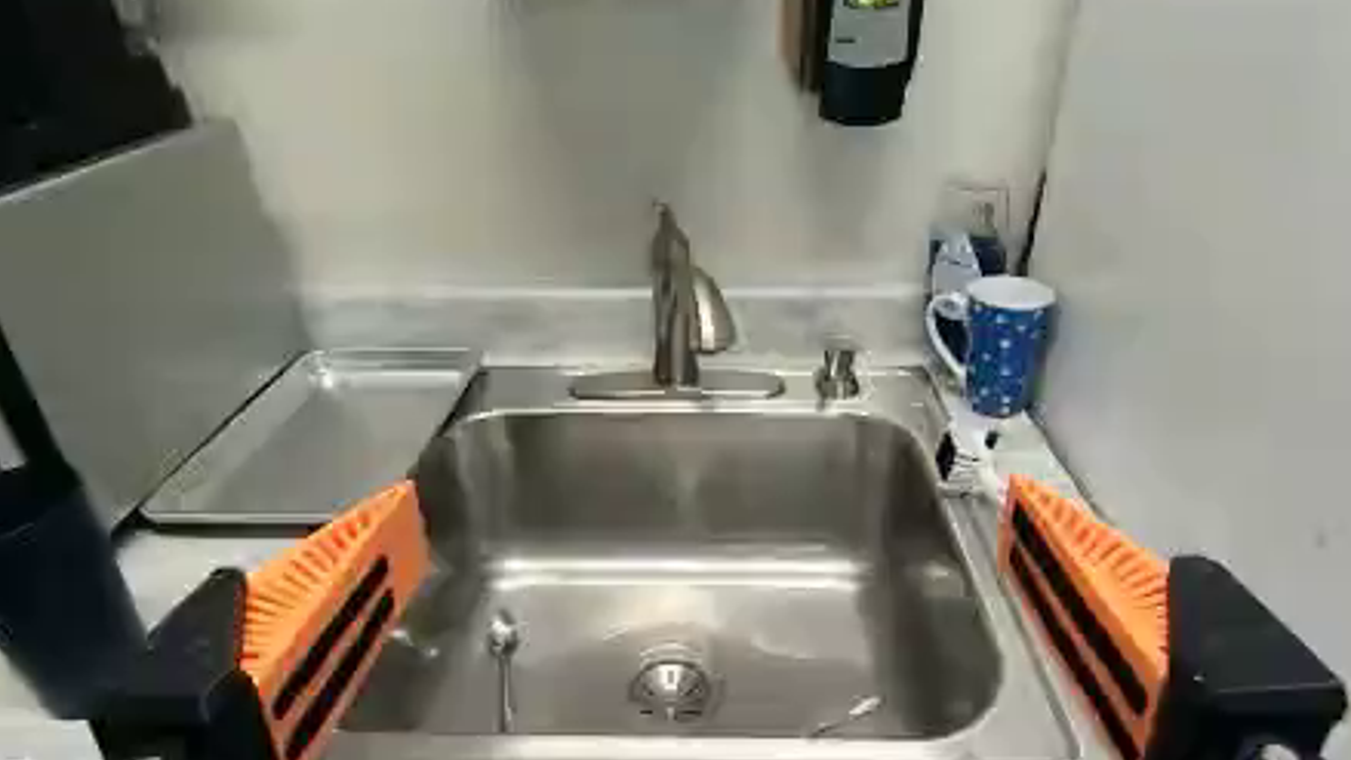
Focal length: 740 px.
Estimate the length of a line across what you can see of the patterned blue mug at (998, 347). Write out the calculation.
Real size ≈ 12.3 cm
Opposite edges: (934, 347), (1041, 347)
Apparent size = 1041 - 934 = 107 px
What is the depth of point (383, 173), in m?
0.90
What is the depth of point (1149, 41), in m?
0.62
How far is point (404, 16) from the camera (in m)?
0.81
